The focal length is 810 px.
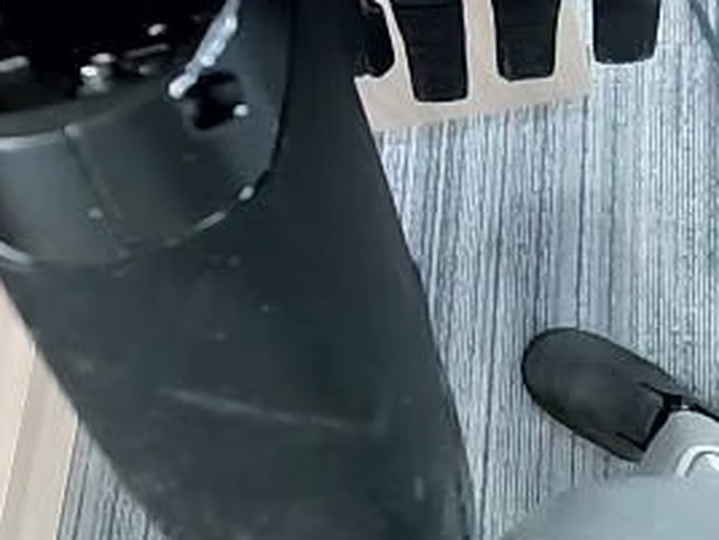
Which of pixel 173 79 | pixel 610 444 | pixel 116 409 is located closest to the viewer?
pixel 173 79

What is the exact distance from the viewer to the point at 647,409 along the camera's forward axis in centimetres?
53.4

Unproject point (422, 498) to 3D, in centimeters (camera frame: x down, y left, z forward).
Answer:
(2.7, -0.8, 10.3)

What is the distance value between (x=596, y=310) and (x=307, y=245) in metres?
0.550

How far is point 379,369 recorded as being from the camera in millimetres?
88

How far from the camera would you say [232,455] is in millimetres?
86

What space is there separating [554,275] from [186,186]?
562 millimetres

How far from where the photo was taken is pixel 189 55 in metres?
0.060

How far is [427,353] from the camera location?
98mm

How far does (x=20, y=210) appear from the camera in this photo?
0.211 ft

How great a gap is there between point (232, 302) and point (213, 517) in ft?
0.105

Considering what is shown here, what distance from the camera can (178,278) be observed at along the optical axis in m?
0.069

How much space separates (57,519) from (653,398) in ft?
1.449

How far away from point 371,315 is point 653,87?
58.0 cm

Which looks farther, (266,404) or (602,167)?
(602,167)

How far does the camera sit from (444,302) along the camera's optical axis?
627mm

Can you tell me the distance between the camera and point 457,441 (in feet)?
0.367

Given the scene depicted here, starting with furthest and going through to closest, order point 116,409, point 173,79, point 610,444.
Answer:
point 610,444, point 116,409, point 173,79

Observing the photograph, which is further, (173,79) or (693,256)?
(693,256)

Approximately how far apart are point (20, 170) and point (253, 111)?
17 mm

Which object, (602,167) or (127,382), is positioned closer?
(127,382)

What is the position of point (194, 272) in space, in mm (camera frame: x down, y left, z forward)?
(0, 14, 69)

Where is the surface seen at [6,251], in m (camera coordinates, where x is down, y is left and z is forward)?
(-0.002, 0.028, 0.069)
